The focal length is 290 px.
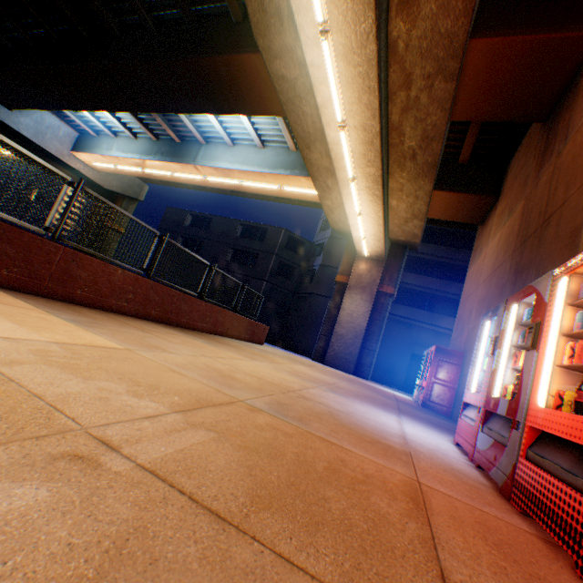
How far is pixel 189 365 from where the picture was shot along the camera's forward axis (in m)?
3.42

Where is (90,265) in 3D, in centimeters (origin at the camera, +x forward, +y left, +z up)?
(558, 385, 50)

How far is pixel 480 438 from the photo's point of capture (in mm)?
3289

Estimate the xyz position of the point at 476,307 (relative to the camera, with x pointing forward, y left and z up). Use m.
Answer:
(9.07, -5.77, -0.50)

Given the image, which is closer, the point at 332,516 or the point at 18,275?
the point at 332,516

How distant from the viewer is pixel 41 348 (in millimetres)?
2203

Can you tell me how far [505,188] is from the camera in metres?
9.63

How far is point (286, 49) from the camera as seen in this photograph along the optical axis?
6.64 metres

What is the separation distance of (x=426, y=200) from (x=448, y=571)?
1099cm

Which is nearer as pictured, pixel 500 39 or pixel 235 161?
pixel 500 39

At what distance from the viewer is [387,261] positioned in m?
15.6

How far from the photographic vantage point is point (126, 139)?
58.0ft

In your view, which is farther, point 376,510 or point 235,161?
point 235,161

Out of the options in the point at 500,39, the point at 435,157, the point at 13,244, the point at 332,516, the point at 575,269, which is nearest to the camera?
the point at 332,516

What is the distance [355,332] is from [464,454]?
1121 cm

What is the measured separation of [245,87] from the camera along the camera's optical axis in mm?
9211

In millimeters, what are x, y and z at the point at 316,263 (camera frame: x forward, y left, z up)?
(29688, -2551, 2830)

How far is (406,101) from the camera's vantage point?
691 centimetres

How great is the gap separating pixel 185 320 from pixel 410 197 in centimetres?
869

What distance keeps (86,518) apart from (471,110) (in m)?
9.99

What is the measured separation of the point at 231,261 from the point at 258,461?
1240 inches

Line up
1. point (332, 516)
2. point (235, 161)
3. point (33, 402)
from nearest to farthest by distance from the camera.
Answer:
point (332, 516), point (33, 402), point (235, 161)

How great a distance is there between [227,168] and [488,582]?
15793mm
